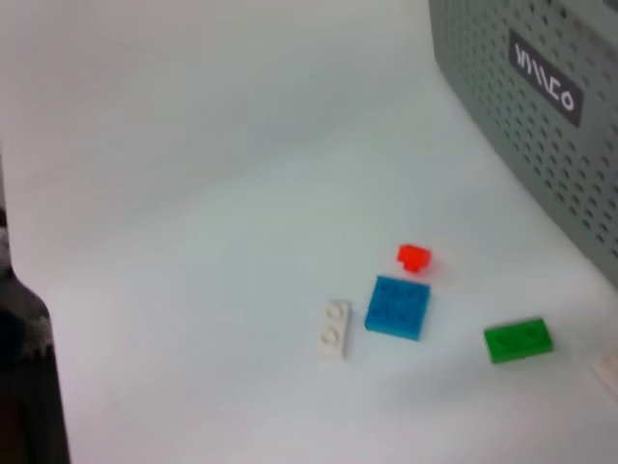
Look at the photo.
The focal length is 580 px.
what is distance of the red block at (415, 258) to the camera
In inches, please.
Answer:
Roughly 13.4 inches.
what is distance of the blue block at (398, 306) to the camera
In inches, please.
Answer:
Roughly 13.0 inches.
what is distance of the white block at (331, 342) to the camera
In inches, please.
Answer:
Roughly 13.3 inches.
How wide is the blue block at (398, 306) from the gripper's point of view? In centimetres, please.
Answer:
That'd be about 3.0 centimetres.
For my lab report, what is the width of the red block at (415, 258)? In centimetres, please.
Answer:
1.9 centimetres
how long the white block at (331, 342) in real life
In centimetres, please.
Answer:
Estimated 3.4 centimetres.
